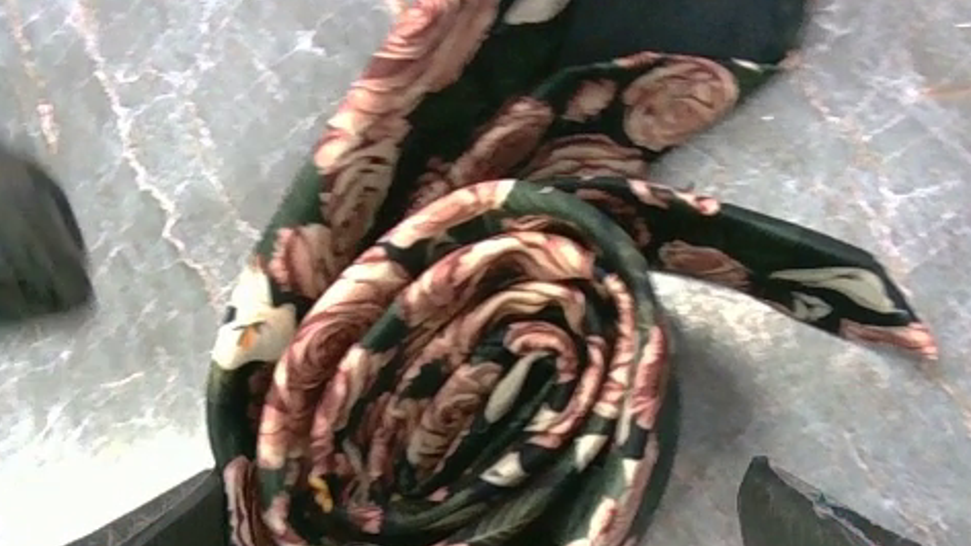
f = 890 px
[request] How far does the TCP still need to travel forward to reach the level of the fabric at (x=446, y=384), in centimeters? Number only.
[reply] 1.3
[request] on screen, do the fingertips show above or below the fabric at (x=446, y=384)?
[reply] Below
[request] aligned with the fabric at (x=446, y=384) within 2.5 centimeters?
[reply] Yes
